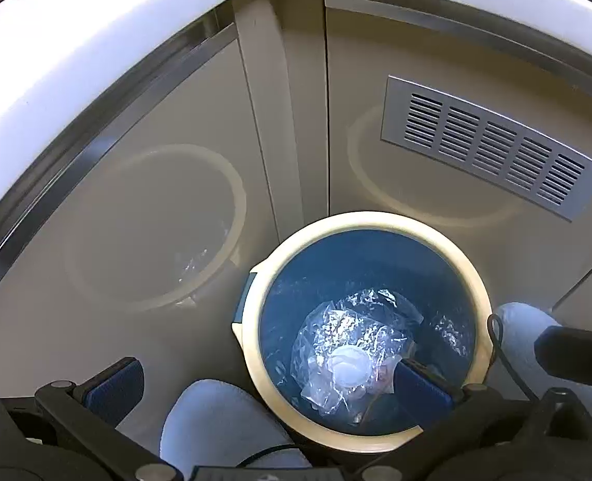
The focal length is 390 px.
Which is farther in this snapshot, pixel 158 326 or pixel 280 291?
pixel 280 291

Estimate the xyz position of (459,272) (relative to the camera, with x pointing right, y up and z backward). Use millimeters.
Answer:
(203, -36, -445)

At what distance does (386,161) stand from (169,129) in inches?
10.25

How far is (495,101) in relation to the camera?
11.59 inches

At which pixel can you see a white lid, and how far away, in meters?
(350, 368), 0.618 meters

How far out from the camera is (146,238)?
28.5cm

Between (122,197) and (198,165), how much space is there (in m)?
0.085

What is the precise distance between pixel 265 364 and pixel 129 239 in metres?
0.222

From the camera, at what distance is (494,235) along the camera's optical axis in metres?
0.424

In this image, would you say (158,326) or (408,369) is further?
(158,326)

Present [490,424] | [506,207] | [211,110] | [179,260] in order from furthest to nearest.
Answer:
[506,207], [179,260], [211,110], [490,424]

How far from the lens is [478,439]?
0.067 m

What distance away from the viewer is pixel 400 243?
1.643 ft

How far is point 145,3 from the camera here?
0.601ft

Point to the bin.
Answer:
(479, 286)

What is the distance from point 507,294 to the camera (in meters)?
0.487

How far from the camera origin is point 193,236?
0.347 meters

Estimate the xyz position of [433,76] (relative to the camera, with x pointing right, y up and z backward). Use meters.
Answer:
(0.125, 0.149, -0.311)

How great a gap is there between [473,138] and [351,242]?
0.229 m
